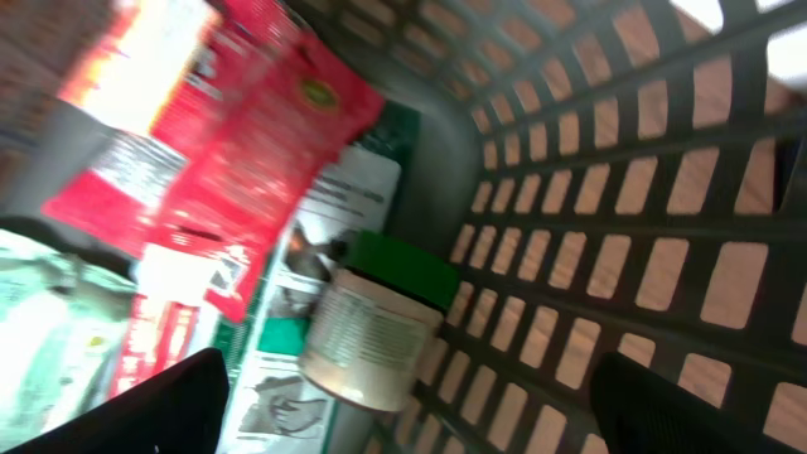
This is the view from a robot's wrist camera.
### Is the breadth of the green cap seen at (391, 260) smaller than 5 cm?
Yes

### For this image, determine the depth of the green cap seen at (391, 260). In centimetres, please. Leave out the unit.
21.7

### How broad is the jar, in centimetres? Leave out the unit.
6.1

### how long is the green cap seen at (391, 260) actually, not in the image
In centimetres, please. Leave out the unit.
6.5

